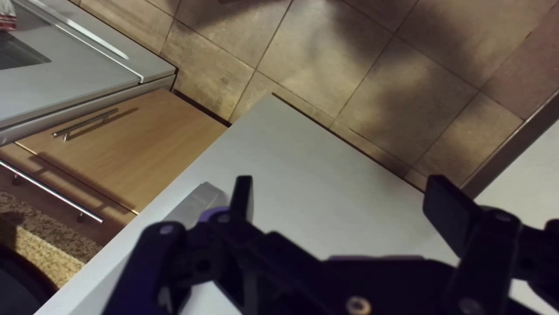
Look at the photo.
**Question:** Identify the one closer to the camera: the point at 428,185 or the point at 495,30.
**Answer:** point at 428,185

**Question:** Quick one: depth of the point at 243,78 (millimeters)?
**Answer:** 1191

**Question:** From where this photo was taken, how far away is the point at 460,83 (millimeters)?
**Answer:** 1084

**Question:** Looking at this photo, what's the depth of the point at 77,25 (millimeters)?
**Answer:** 1035

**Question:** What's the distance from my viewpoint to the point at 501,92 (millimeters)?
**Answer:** 1074

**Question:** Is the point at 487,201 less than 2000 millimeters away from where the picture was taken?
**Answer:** yes

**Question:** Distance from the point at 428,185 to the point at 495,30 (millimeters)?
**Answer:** 1120

